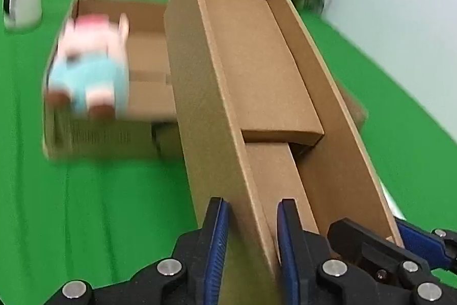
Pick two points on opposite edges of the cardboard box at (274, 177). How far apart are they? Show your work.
Physical span ≈ 9.9 cm
Opposite edges: (192, 197), (367, 156)
Span in the image = sqrt((367 - 192)^2 + (197 - 156)^2) = 180 px
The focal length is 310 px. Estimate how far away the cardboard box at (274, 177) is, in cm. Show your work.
Distance from the camera = focal length * physical span / span in the image = 310 * 9.9 / 180 = 17.1 cm
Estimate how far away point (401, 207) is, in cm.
42.6
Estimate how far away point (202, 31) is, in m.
0.163
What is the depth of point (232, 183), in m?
0.129
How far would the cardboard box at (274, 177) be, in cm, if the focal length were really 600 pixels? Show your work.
Distance from the camera = focal length * physical span / span in the image = 600 * 9.9 / 180 = 33.0 cm
